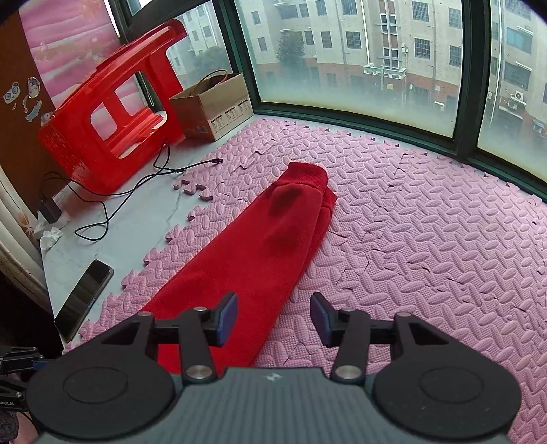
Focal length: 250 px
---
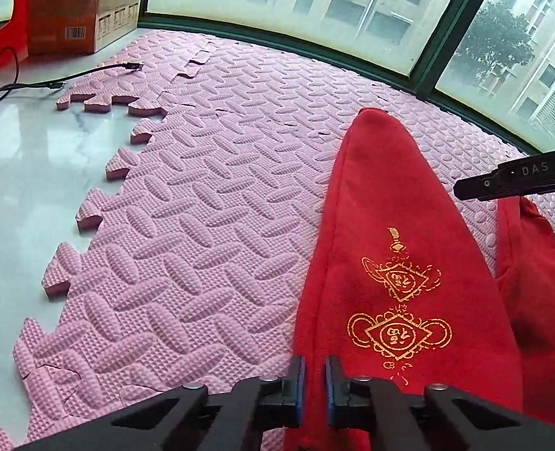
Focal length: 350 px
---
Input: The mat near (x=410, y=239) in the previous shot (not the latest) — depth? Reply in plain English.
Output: Around 31 cm.
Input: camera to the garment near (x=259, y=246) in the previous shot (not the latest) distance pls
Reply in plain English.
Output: It's roughly 33 cm from the lens.
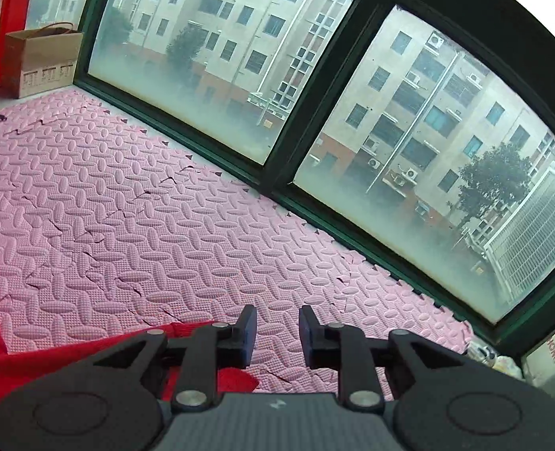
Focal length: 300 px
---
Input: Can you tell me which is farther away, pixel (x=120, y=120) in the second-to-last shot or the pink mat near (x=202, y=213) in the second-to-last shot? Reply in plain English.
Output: Pixel (x=120, y=120) in the second-to-last shot is the farther one.
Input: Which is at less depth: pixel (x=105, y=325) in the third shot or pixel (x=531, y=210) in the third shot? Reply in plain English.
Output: I'd say pixel (x=105, y=325) in the third shot.
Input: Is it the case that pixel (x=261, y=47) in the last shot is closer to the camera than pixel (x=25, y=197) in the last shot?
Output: no
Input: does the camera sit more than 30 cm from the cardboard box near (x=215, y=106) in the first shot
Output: yes
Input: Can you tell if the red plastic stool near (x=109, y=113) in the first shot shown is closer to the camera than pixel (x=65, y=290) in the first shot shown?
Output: no
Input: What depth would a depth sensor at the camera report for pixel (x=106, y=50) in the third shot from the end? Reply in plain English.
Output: That's 70 cm.
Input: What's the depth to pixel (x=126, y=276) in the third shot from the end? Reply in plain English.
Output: Depth: 38 cm.
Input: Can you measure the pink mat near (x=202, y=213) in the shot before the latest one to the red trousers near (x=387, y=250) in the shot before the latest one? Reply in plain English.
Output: I get 13 cm.
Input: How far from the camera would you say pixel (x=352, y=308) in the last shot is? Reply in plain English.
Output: Pixel (x=352, y=308) in the last shot sits about 38 cm away.
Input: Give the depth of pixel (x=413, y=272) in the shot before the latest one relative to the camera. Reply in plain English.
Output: Roughly 21 cm from the viewpoint.
